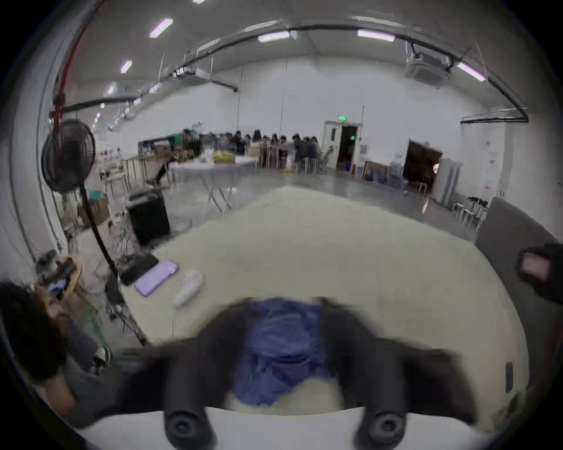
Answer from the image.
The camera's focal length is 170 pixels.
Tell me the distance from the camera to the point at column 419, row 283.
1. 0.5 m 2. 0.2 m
1. 0.5 m

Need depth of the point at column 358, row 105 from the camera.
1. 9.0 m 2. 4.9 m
2. 4.9 m

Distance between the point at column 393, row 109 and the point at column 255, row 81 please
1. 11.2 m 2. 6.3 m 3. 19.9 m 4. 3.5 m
2. 6.3 m

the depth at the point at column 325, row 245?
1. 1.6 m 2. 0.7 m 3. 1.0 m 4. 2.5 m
2. 0.7 m

